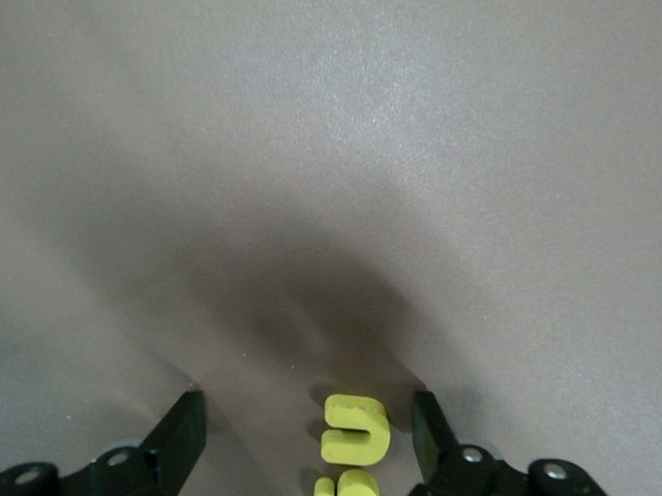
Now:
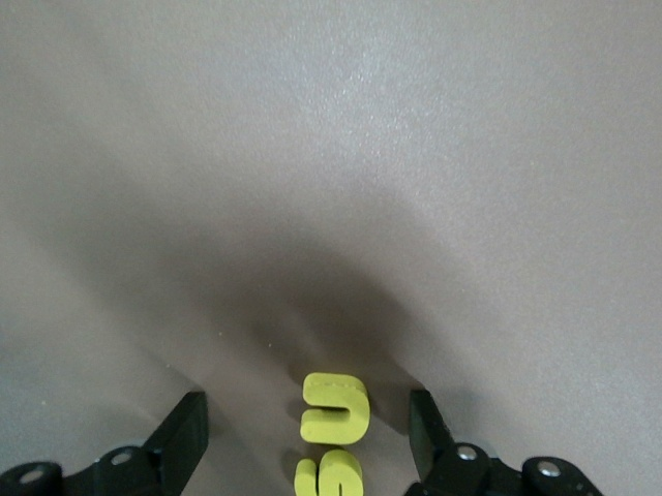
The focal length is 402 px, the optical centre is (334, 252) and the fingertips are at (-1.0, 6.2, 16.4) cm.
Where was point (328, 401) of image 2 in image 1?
[349, 423]
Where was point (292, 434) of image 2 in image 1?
[311, 452]
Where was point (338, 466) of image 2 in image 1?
[357, 486]
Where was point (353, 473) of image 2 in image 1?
[371, 493]
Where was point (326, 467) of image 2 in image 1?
[345, 487]
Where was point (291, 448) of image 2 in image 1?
[310, 467]
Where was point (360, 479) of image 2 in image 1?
out of view
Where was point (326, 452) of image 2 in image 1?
[344, 471]
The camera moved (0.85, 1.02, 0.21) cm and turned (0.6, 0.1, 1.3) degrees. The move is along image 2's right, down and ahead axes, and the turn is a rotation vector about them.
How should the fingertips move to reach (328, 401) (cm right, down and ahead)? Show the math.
Match in image 1: (349, 423)
Lens distortion: small
Corrected for the turn = (349, 423) rotated by (-0.6, -0.1, -1.3) degrees = (352, 428)
Shift in y = 428 − 401 = 27 px
Pixels from centre = 428 − 252 = 176 px
Depth = (focal length × move down − pixels from centre × move ahead) / shift = (402 × 1.02 − 176 × 0.21) / 27 = (410.04 − 36.96) / 27 = 373.08 / 27 = 13.8 cm
Right of the camera = (x − centre x) × depth / focal length = (328 − 334) × 13.8 / 402 = -0.2 cm
Down from the camera = (y − centre y) × depth / focal length = (401 − 252) × 13.8 / 402 = 5.1 cm
Offset = (right, down, depth) − fingertips = (-0.2, 5.1, 13.8) − (-1.0, 6.2, 16.4) = (0.8, -1.1, -2.6) cm
Would the fingertips close on that exact spot? maybe
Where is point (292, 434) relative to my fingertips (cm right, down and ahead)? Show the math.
Match in image 1: (311, 452)
Lens distortion: small
Corrected for the turn = (311, 452) rotated by (-0.6, -0.1, -1.3) degrees = (315, 458)
Shift in y = 458 − 434 = 24 px
Pixels from centre = 458 − 252 = 206 px
Depth = (focal length × move down − pixels from centre × move ahead) / shift = (402 × 1.02 − 206 × 0.21) / 24 = (410.04 − 43.26) / 24 = 366.78 / 24 = 15.3 cm
Right of the camera = (x − centre x) × depth / focal length = (292 − 334) × 15.3 / 402 = -1.6 cm
Down from the camera = (y − centre y) × depth / focal length = (434 − 252) × 15.3 / 402 = 6.9 cm
Offset = (right, down, depth) − fingertips = (-1.6, 6.9, 15.3) − (-1.0, 6.2, 16.4) = (-0.6, 0.7, -1.1) cm
Would the fingertips close on that exact spot? yes
